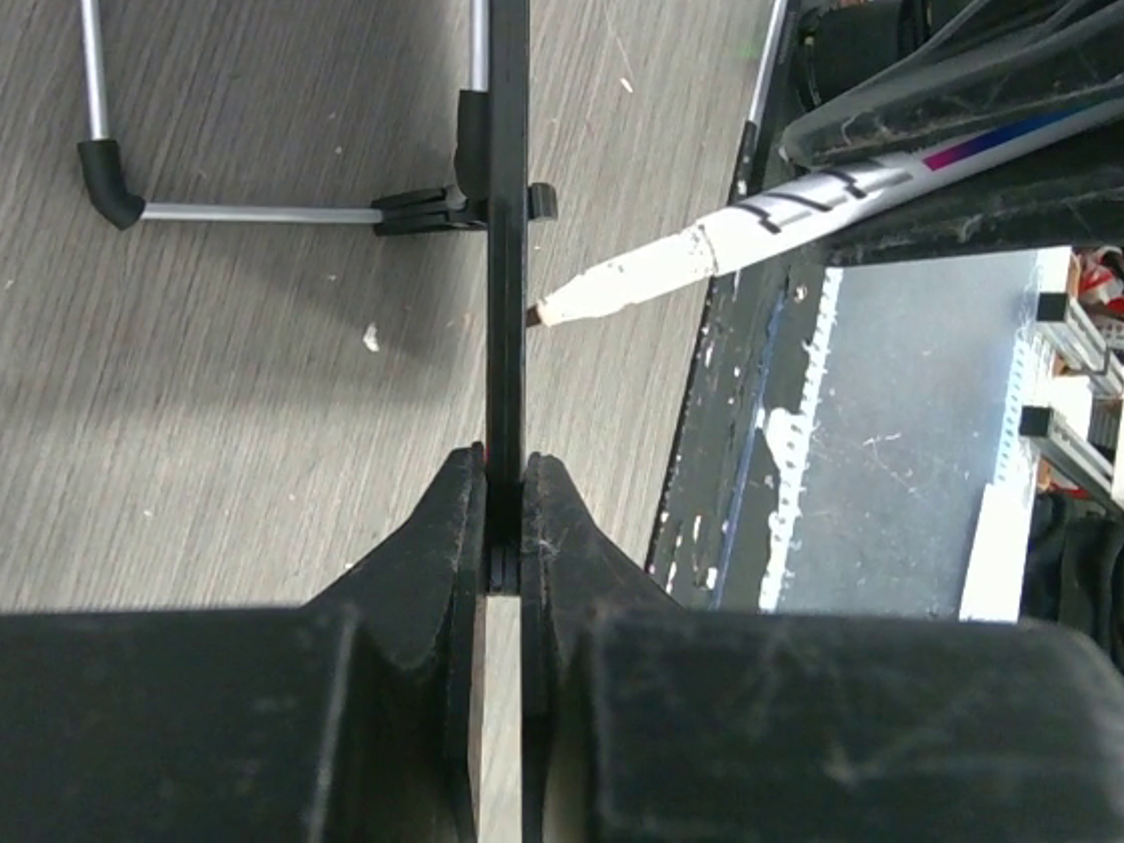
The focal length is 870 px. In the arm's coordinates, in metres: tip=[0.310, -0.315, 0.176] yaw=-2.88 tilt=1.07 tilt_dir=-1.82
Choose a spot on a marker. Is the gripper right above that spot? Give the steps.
Marker: pixel (771, 221)
Where the gripper would land: (163, 424)
Gap right in the picture: about 0.022 m
Gap up in the picture: about 0.041 m
Picture right, in the arm's axes = (cos(yaw), sin(yaw)) = (cos(-2.88), sin(-2.88)) = (-0.966, -0.259)
Picture up, in the arm's axes = (-sin(yaw), cos(yaw)) = (0.259, -0.966)
Move = gap right * picture right + gap up * picture up = 0.022 * (-0.966, -0.259) + 0.041 * (0.259, -0.966) = (-0.011, -0.045) m
New position = tip + move = (0.310, -0.315) + (-0.011, -0.045) = (0.299, -0.360) m
Distance to move = sqrt((-0.011)^2 + (-0.045)^2) = 0.046 m
Lined up (within 0.02 m)? 0.046 >= 0.02, so no
